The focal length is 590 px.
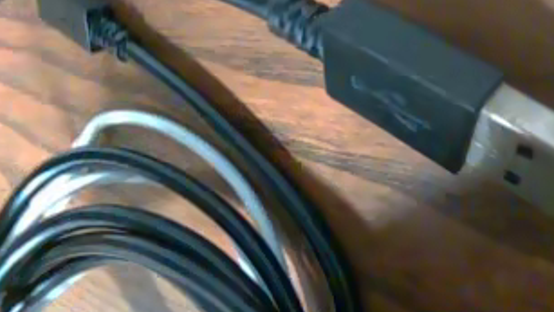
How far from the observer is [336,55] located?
78 mm

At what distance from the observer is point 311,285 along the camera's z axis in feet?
0.33

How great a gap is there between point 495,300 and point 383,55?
36 mm

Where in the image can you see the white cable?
[195, 143]

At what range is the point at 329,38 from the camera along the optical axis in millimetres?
78

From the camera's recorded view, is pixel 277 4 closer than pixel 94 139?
Yes

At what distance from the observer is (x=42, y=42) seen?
159 mm

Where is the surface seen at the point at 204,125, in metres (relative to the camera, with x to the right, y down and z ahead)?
(-0.014, -0.006, 0.115)

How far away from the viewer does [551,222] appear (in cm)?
7.0

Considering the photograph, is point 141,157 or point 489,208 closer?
point 489,208

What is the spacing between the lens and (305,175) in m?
0.10

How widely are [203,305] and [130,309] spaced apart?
0.06 meters

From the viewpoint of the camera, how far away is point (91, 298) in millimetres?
171

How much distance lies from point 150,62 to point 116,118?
0.02 metres

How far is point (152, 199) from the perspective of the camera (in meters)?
0.13

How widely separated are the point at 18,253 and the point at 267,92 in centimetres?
6.8

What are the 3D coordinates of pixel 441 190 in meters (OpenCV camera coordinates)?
(0.023, 0.005, 0.080)
